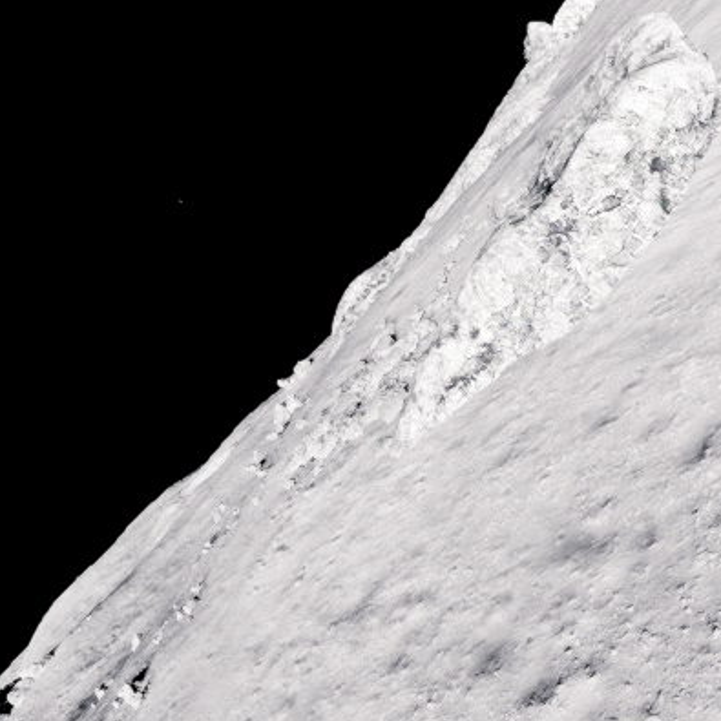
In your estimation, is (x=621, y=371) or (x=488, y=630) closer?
(x=488, y=630)

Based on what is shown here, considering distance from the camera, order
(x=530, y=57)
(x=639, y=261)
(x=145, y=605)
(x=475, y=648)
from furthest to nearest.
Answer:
(x=145, y=605), (x=530, y=57), (x=639, y=261), (x=475, y=648)

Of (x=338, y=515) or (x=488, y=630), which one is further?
(x=338, y=515)

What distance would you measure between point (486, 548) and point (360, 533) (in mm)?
4884

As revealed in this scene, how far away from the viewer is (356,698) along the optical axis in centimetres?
997

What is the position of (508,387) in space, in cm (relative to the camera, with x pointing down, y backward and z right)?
(61, -1314, 344)

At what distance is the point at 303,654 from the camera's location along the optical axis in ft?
40.9

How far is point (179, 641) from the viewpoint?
19.8 m

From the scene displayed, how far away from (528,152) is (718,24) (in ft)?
24.1

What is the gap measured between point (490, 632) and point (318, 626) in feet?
17.6

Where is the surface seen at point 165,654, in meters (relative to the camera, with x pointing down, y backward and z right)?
(9.65, -20.22, -6.31)

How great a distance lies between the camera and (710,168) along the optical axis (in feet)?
40.9

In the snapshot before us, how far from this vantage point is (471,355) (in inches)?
562

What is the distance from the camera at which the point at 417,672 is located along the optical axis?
9179 millimetres

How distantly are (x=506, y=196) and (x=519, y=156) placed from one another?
4.22 m

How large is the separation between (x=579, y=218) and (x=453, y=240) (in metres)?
9.03

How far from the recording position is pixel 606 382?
10.4 metres

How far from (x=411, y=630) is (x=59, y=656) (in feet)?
302

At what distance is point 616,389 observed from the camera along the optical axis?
1003cm

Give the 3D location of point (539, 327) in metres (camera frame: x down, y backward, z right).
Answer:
(-0.77, -13.08, 4.16)

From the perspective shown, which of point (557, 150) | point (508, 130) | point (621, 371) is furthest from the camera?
point (508, 130)

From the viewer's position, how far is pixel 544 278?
13.1 meters

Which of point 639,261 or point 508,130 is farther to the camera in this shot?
point 508,130
